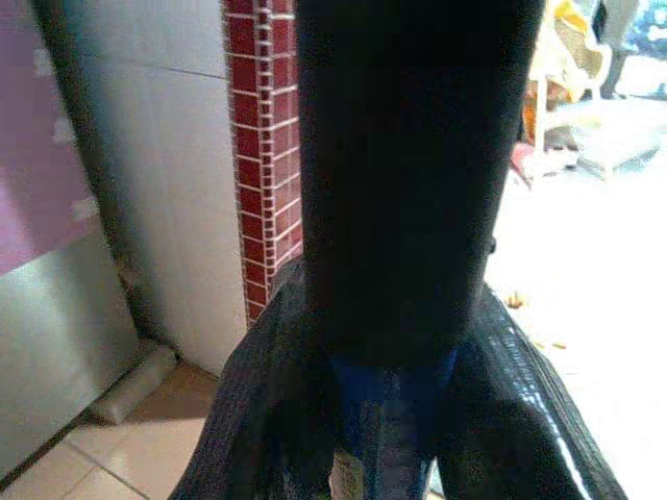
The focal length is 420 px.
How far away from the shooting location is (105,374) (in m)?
0.917

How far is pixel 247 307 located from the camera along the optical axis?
0.848 metres

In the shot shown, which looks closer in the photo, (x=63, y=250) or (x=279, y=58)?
(x=279, y=58)

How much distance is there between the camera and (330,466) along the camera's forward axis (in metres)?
0.065

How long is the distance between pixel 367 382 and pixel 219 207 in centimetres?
73.9

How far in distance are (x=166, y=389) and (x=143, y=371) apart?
7.3cm

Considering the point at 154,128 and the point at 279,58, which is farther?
the point at 154,128

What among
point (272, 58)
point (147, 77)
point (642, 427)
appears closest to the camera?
point (272, 58)

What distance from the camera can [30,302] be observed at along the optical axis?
0.722 m

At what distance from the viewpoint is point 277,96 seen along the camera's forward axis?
61.1 centimetres

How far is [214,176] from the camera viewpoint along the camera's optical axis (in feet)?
2.403

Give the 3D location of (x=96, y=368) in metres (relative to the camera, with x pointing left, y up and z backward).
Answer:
(0.497, -0.263, -0.889)

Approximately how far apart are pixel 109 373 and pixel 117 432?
134mm

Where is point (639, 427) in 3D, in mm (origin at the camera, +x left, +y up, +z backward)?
(-725, -435, -996)

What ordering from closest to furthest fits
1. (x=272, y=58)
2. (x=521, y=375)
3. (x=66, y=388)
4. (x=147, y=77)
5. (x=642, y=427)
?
(x=521, y=375), (x=272, y=58), (x=147, y=77), (x=66, y=388), (x=642, y=427)

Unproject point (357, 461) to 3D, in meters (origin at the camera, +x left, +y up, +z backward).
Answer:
(-0.004, -0.036, -0.070)

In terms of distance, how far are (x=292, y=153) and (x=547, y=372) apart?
665 millimetres

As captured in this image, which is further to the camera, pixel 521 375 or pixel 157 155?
pixel 157 155

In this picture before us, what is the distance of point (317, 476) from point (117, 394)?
41.38 inches

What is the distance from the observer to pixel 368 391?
0.061 meters

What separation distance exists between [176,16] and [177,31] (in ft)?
0.068

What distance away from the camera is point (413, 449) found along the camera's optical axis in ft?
0.223

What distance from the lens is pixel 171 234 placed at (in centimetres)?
88.0
